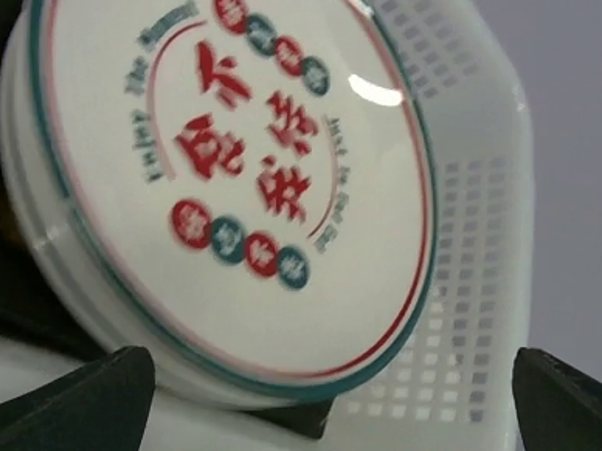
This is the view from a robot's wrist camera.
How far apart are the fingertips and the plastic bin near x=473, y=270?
19.6 cm
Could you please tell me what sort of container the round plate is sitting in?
It is sitting in a white basket with rows of small holes in its side.
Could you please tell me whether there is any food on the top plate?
No, there isn't.
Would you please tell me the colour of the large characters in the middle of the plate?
The large characters are red.
